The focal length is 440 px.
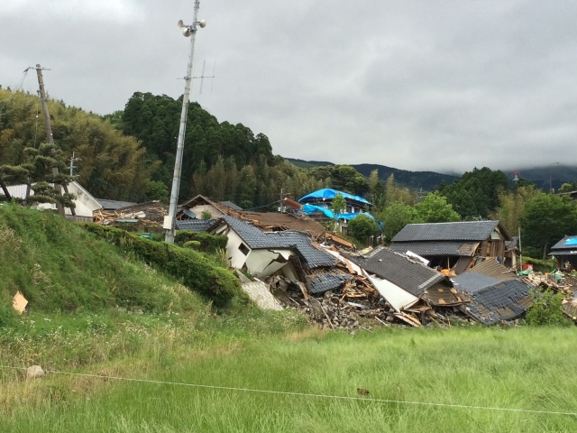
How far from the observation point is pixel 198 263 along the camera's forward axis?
12945 mm

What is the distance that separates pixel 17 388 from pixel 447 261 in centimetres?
3319

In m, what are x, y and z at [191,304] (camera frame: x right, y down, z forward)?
(-2.51, 2.28, 11.41)

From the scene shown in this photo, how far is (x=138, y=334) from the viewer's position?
7.68 meters

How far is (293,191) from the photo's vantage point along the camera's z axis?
62.2m

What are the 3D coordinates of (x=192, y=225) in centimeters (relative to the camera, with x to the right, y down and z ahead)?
(-460, 45, 2108)

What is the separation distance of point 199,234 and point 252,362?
1239cm

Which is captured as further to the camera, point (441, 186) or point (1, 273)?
point (441, 186)

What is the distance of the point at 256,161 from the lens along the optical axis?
203ft

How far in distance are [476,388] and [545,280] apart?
26.1 m

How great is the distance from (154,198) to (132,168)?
4737mm

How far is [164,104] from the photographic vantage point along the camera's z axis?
188 feet

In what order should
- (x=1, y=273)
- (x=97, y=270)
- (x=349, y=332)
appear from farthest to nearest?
(x=349, y=332)
(x=97, y=270)
(x=1, y=273)

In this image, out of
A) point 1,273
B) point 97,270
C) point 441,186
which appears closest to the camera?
point 1,273

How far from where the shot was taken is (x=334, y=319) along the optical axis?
1505cm

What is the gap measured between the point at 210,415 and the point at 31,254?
23.1 ft

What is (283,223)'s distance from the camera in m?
38.0

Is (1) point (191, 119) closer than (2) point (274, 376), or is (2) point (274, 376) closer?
(2) point (274, 376)

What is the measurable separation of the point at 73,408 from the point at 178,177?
10.7 meters

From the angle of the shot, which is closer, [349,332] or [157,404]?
[157,404]

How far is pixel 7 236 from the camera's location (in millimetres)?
8664

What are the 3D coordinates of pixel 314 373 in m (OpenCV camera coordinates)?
(0.32, 1.95, 5.48)

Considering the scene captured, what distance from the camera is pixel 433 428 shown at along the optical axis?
354 centimetres
